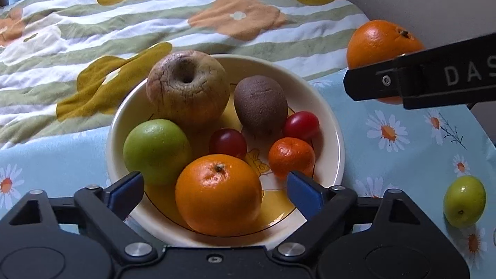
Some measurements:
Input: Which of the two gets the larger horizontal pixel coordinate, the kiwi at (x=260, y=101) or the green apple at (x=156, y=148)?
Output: the kiwi
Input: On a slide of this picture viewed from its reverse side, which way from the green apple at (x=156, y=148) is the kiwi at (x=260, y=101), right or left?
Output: left
